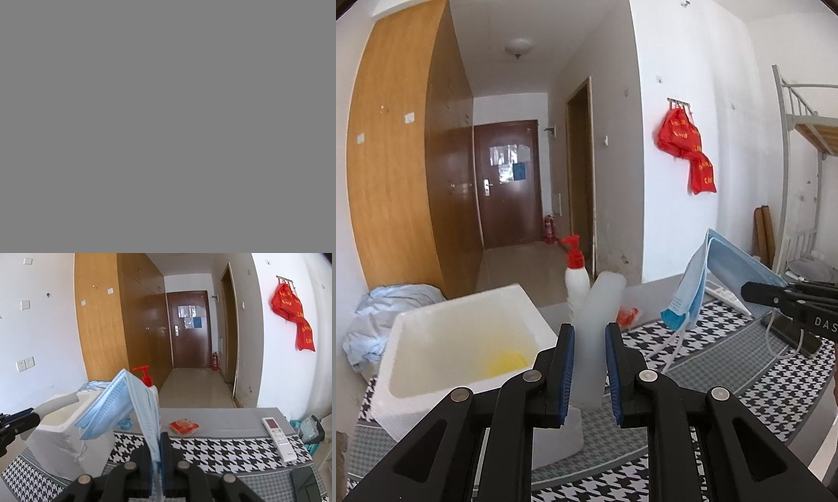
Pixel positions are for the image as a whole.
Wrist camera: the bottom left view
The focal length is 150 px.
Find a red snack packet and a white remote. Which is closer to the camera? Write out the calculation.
Red snack packet: pixel (183, 426), depth ≈ 40.8 cm
White remote: pixel (278, 439), depth ≈ 28.9 cm
Compare the depths: 28.9 < 40.8
Closer: white remote
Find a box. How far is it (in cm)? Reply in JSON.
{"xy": [63, 439], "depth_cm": 21.0}
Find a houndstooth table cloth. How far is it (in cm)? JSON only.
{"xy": [216, 451], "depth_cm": 33.4}
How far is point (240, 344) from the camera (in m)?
1.610
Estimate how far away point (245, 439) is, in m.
0.349
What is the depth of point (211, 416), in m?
0.476
